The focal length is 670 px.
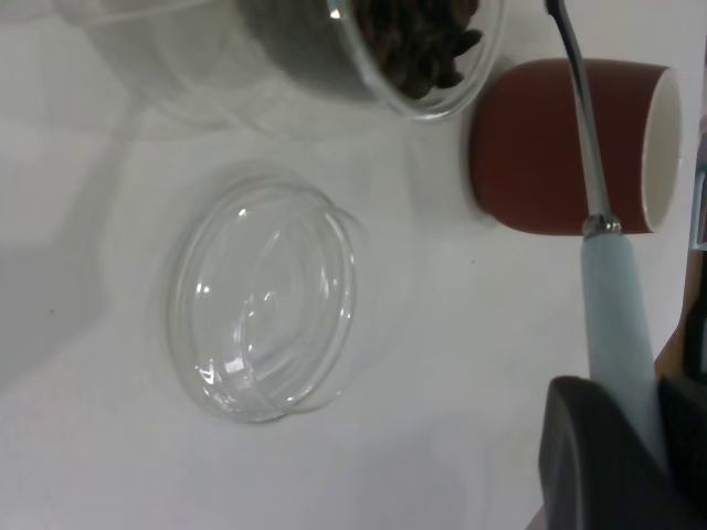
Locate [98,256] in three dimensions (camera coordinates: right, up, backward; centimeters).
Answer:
(-7.4, 0.5, -19.4)

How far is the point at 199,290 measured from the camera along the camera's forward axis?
0.733ft

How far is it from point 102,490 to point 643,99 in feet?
0.879

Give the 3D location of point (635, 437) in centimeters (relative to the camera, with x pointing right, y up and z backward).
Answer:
(4.1, -2.5, -10.3)

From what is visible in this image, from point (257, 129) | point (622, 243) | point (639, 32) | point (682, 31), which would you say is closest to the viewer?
point (622, 243)

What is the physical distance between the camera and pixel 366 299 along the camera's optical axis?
0.302 m

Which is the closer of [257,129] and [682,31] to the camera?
[257,129]

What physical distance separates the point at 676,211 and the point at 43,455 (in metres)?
0.756

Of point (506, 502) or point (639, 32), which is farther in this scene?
point (639, 32)

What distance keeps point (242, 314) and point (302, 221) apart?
0.044 metres

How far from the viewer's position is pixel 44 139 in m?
0.177

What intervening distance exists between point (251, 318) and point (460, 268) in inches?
6.22

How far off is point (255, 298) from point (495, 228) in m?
0.196

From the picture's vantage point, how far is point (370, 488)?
1.076 ft

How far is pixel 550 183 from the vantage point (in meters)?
0.325

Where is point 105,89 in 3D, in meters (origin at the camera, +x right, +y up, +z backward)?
(-0.071, 0.051, -0.189)

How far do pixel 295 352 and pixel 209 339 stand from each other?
1.77 inches

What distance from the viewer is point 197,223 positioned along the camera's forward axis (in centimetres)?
21.9

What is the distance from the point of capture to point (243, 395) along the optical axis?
0.807ft

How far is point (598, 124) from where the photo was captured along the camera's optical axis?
1.019 ft

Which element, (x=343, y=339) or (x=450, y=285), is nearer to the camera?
(x=343, y=339)

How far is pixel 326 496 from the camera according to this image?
299mm

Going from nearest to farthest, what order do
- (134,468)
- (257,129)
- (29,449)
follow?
(29,449)
(134,468)
(257,129)
